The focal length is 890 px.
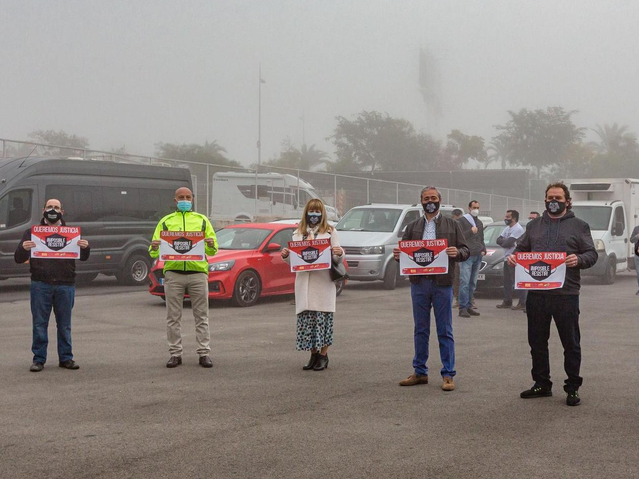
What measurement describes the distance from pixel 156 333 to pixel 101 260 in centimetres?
805

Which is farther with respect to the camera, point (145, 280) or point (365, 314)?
point (145, 280)

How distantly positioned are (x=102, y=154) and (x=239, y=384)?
57.3 feet

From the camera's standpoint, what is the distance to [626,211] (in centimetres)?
2441

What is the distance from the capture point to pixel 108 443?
6288mm

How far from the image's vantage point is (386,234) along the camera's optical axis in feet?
67.1

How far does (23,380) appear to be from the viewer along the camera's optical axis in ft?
28.9

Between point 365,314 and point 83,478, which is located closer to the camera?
point 83,478

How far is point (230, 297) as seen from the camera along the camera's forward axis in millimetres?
15851

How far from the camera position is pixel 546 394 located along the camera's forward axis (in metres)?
7.86

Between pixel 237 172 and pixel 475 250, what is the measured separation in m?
15.9

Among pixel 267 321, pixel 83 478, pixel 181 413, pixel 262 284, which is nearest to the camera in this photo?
pixel 83 478

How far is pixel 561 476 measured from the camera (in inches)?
210

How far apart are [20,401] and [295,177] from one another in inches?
981

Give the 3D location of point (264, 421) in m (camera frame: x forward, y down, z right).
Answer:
(6.92, 1.40, -0.42)

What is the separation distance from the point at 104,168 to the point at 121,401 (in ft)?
43.5

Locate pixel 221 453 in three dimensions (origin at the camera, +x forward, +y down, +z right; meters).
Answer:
(5.99, 1.41, -0.64)

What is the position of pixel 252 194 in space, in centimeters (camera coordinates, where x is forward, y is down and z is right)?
(3034, -154, -226)

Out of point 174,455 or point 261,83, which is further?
point 261,83

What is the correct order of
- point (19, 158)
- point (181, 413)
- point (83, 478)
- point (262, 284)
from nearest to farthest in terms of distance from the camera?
point (83, 478) → point (181, 413) → point (262, 284) → point (19, 158)

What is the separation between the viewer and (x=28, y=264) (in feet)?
61.6

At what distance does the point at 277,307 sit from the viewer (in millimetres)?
16078

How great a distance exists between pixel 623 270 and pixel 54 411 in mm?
21096
